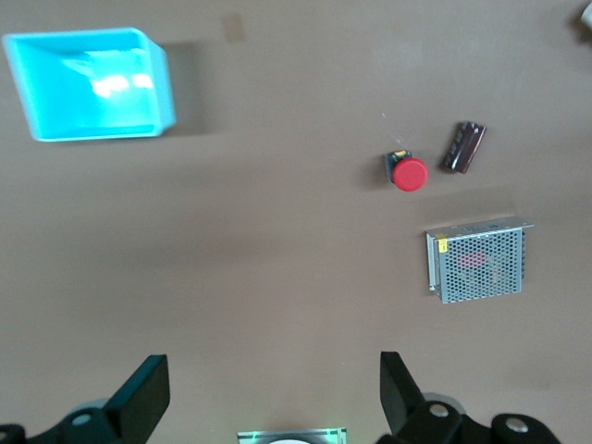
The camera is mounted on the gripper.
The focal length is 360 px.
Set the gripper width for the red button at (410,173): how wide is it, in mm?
39 mm
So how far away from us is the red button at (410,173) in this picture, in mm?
Depth: 403 mm.
